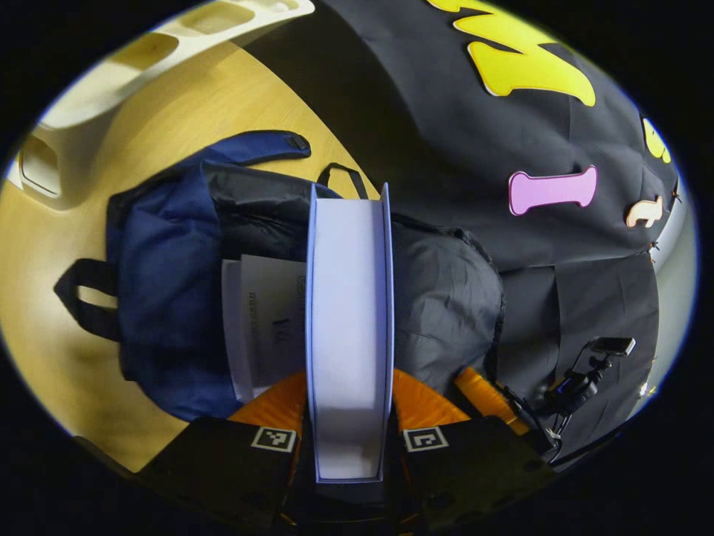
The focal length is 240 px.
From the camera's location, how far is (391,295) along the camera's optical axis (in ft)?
0.351

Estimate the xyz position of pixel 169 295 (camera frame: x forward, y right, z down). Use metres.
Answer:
(0.142, -0.149, 0.024)

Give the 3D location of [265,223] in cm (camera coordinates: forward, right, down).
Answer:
(23.9, -10.0, -5.5)

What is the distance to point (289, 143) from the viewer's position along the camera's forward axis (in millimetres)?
298

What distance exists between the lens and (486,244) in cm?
67.4

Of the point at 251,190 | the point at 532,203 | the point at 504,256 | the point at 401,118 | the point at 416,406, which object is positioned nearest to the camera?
the point at 416,406

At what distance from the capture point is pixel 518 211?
50.6 centimetres

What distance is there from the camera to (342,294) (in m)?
0.111

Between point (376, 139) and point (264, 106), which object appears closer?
point (264, 106)

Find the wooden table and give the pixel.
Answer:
(191,112)

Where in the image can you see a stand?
(593, 368)

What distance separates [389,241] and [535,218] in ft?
2.155

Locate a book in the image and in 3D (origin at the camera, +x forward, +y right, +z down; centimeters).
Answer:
(349, 312), at (10.9, -0.4, 2.4)

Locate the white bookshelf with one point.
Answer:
(102,82)

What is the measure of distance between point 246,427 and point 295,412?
0.029m

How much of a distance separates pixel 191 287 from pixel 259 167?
0.640 ft

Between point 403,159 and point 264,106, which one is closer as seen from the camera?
point 264,106

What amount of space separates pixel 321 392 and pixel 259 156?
0.289m

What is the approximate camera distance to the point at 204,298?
177 millimetres

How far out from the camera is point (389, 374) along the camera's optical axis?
99mm

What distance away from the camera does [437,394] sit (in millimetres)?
101

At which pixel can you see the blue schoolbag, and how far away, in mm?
(161, 298), 135 mm
